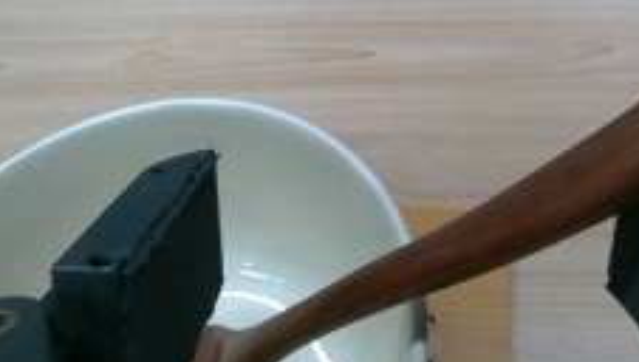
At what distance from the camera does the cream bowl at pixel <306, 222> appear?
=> 16.5cm
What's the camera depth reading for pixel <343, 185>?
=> 14.5cm
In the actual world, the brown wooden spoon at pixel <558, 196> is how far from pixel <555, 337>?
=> 11.5cm
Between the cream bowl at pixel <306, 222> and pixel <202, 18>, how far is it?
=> 16.3cm
